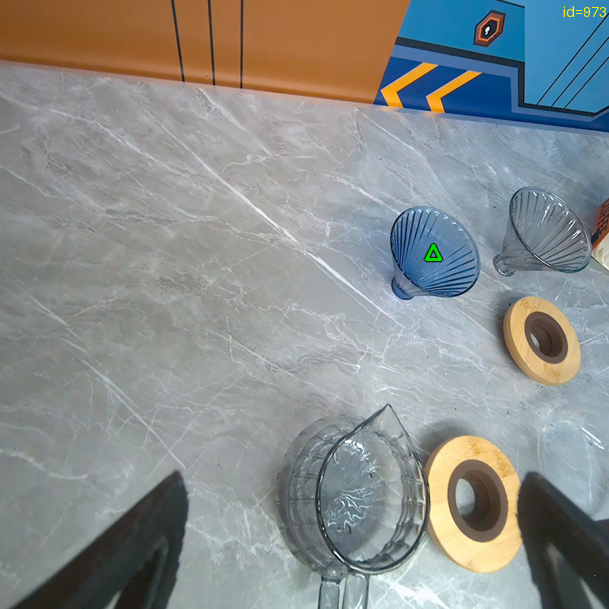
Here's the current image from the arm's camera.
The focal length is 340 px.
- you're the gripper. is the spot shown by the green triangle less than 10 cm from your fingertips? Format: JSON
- {"estimate": false}
